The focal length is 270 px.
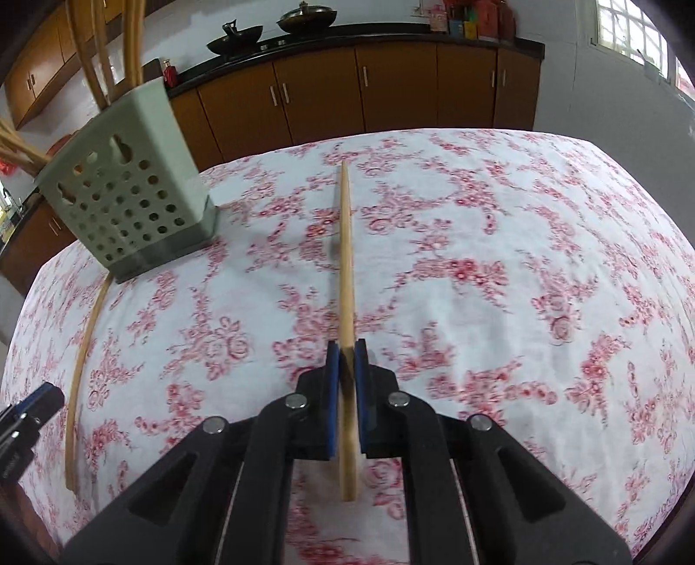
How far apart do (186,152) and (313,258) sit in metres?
0.141

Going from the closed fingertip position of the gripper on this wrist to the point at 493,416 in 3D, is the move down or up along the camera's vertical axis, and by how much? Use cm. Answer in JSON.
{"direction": "down", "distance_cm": 2.5}

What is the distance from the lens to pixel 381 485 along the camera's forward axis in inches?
3.55

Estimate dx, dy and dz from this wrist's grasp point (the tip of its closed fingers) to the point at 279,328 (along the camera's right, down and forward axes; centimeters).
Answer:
(-3.9, -1.1, 1.6)

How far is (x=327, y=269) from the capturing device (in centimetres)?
16.8

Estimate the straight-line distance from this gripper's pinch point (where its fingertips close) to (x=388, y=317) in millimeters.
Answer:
30

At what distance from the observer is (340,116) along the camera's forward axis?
114.0 cm

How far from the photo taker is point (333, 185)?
0.228m

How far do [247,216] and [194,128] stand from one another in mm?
1254

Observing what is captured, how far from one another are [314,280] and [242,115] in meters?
1.276

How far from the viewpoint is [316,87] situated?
39.15 inches

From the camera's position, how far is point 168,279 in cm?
18.3

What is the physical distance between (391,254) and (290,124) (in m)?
1.260

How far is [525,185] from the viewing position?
8.10 inches

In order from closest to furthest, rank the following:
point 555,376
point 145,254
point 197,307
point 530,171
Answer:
point 555,376 < point 197,307 < point 145,254 < point 530,171

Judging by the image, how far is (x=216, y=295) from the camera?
166 mm

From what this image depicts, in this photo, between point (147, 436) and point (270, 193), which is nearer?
point (147, 436)

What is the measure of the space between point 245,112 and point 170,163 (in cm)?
120.1

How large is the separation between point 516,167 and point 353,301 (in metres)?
0.242

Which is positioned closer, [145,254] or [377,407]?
[377,407]

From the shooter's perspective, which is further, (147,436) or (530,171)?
(530,171)

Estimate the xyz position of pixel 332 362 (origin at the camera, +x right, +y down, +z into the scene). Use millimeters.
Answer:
(-6, 31, 103)

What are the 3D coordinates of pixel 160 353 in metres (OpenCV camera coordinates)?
(-0.124, 0.046, 0.142)

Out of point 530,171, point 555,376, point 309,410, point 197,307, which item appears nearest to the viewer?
point 309,410

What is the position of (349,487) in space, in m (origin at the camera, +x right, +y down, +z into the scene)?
(0.001, 0.085, 0.088)

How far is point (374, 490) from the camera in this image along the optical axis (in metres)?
0.089

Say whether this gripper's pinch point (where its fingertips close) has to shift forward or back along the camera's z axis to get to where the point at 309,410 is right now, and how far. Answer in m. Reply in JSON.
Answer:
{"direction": "back", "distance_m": 0.052}
